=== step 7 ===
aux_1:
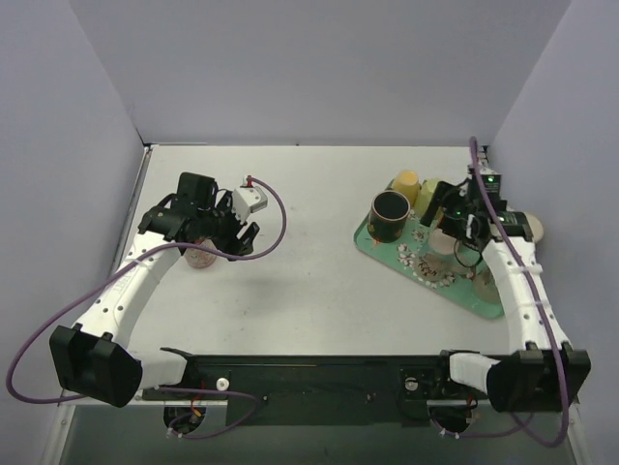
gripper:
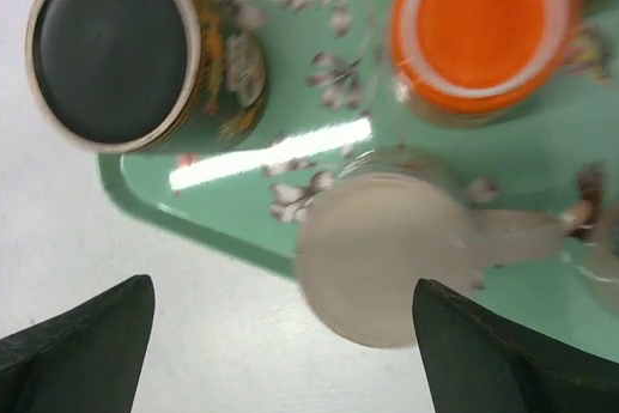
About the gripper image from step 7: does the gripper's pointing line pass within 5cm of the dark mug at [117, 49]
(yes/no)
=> no
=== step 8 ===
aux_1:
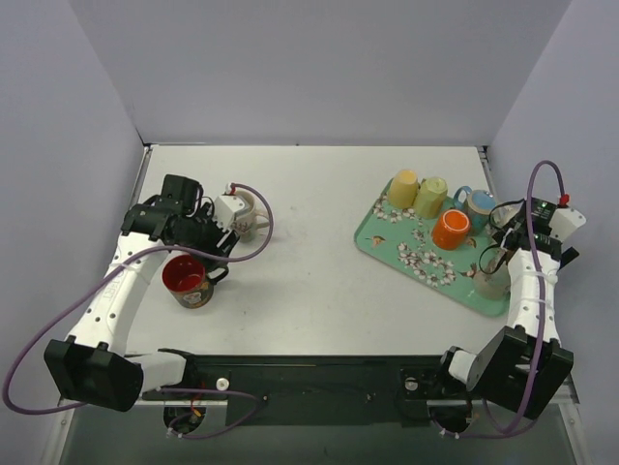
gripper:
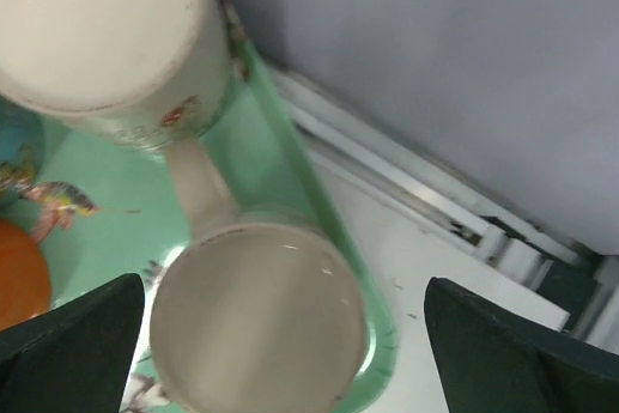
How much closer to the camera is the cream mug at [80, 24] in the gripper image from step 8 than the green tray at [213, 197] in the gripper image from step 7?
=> 17.6cm
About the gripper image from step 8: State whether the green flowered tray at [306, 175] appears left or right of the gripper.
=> right
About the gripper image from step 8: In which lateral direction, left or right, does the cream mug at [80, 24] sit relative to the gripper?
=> left
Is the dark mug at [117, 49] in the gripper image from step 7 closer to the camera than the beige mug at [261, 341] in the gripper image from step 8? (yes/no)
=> no
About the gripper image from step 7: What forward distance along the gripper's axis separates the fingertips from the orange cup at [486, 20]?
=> about 13.2cm
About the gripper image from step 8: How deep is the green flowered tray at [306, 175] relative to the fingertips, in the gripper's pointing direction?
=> about 12.6cm
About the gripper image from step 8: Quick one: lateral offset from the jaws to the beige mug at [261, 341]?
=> 0.8cm left
